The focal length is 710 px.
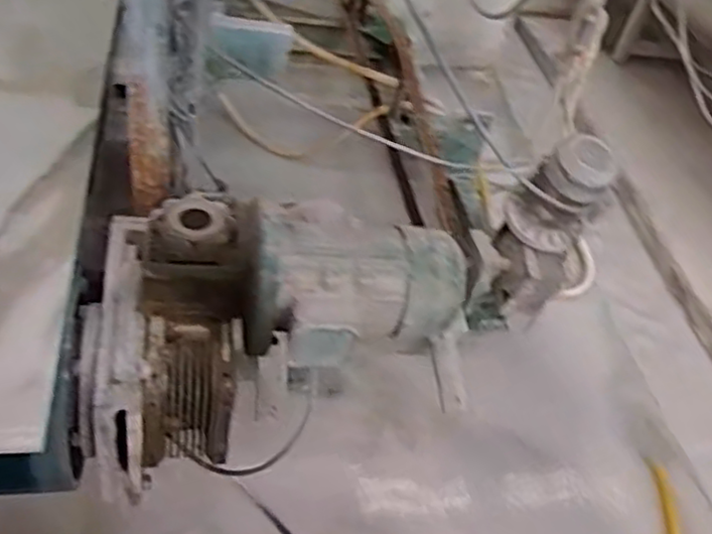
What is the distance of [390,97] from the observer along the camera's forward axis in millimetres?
1934

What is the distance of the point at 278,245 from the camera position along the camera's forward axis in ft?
2.53

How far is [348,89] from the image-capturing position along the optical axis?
207.8 cm

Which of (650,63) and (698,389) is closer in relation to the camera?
(698,389)

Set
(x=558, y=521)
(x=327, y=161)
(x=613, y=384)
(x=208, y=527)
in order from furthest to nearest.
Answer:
(x=327, y=161)
(x=613, y=384)
(x=558, y=521)
(x=208, y=527)

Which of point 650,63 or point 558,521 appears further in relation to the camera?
point 650,63

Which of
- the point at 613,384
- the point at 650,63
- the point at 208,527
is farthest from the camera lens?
the point at 650,63

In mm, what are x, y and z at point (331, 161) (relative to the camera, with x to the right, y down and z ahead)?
(-68, -296, 2012)

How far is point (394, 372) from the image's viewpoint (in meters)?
1.63

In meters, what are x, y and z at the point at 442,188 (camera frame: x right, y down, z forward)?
(0.188, -0.169, 1.550)

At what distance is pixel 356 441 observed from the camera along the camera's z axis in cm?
151.5

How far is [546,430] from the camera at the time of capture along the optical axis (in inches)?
70.31

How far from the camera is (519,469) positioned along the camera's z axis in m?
1.59

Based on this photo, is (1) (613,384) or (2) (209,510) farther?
(1) (613,384)

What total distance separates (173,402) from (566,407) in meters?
1.25

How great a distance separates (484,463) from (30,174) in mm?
1140

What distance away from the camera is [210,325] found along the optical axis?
0.90 metres

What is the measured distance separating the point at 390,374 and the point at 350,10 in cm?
104.9

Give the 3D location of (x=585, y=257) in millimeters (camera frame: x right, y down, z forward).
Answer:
(623, -26, 1939)

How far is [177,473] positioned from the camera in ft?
4.43

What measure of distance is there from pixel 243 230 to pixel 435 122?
107.8 cm

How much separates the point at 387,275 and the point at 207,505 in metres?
0.76

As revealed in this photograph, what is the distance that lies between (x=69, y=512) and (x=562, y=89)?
1.62m
